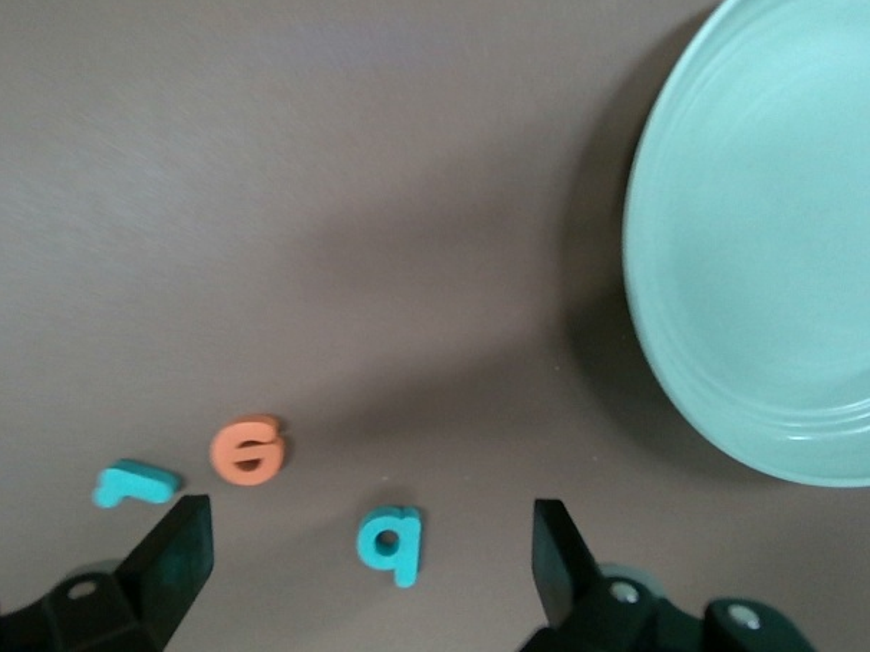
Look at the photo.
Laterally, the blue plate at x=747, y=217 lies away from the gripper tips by 14 cm right.
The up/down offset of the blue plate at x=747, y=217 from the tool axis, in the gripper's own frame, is 9 cm up.
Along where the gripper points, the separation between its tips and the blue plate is 5 cm.
